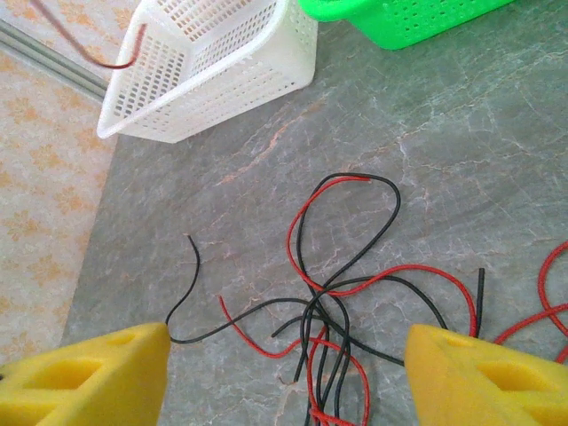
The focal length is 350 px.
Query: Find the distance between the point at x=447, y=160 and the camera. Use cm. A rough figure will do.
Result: 27
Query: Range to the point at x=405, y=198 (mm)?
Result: 282
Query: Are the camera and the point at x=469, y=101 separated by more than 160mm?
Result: Yes
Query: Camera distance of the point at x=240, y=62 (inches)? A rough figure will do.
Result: 13
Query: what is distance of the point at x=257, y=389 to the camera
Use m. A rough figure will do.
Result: 0.31
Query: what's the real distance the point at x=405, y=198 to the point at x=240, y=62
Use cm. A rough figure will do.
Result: 20
